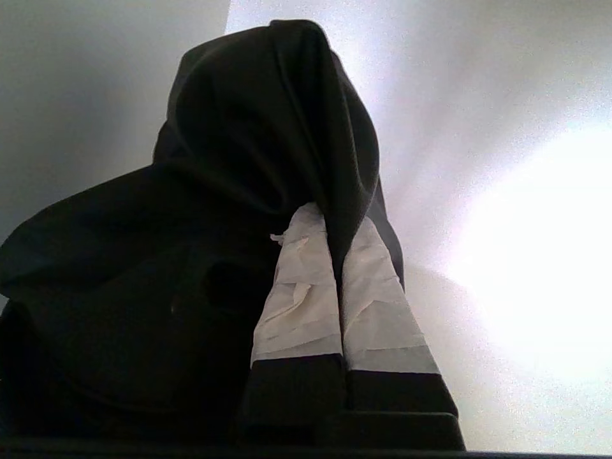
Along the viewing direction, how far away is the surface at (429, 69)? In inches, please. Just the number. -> 16.5
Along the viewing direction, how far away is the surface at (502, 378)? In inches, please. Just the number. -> 19.4
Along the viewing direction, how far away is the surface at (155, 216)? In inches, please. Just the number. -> 5.2
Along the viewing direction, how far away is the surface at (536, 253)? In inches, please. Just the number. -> 20.5
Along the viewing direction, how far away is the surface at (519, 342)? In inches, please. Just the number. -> 21.4
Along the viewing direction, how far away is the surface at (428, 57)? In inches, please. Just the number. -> 16.1
